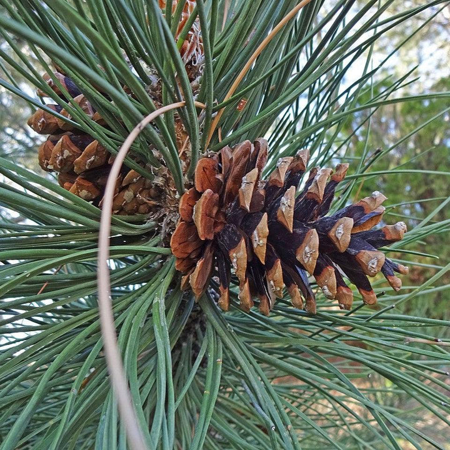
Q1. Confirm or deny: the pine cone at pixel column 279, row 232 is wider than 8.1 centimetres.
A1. no

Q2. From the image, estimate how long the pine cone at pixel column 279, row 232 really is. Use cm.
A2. 7.2 centimetres

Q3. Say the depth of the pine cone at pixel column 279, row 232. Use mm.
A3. 196 millimetres

